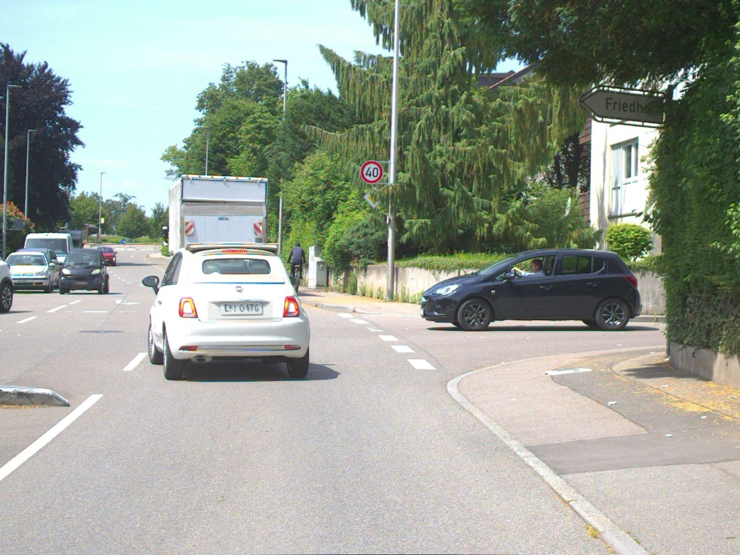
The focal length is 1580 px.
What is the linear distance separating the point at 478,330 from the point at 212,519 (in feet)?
65.3

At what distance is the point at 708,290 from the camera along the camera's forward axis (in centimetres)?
1570

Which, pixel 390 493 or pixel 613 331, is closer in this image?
pixel 390 493

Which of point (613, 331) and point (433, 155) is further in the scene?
point (433, 155)

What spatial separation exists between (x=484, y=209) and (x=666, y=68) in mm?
24328

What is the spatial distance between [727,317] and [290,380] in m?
5.04

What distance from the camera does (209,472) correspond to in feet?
34.7

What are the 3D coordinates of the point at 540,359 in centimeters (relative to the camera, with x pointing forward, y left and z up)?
(2091, -225, -108)

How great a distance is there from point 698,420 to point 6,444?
5463 millimetres

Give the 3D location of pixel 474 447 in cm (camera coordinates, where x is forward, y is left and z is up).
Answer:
(1194, -79, -128)

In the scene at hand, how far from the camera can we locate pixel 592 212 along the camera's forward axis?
49.3 metres

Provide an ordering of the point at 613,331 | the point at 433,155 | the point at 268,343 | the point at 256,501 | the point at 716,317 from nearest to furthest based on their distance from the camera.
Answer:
the point at 256,501, the point at 716,317, the point at 268,343, the point at 613,331, the point at 433,155

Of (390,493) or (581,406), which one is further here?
(581,406)

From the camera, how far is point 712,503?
8938mm

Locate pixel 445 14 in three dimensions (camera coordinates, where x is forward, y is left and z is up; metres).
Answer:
(43.90, -2.09, 7.25)

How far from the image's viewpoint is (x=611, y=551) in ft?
26.0

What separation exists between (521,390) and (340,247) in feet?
115

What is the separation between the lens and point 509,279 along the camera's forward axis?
28407mm

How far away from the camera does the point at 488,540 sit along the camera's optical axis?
323 inches

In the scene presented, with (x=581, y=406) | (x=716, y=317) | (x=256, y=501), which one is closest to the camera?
(x=256, y=501)

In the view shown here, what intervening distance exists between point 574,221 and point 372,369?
23452 millimetres

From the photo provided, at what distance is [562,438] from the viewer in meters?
12.1

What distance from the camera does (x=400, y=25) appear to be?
45.5 meters
